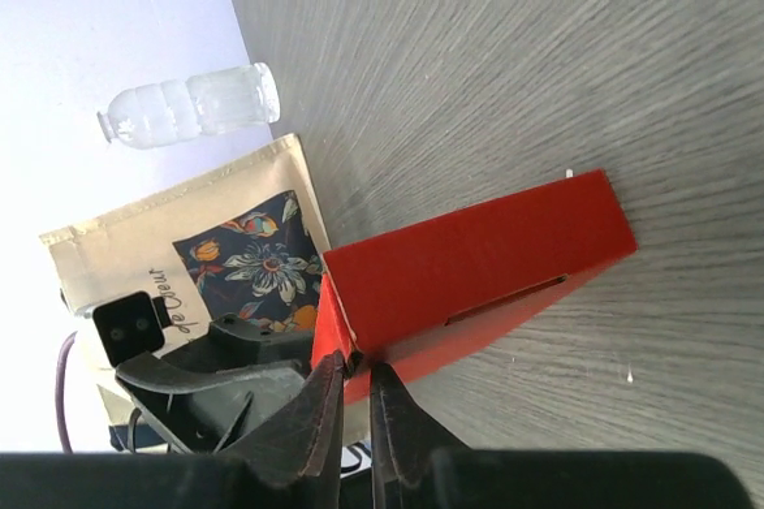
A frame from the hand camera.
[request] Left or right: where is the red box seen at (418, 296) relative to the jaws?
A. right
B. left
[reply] A
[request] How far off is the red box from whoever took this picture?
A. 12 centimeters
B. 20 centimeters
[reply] A
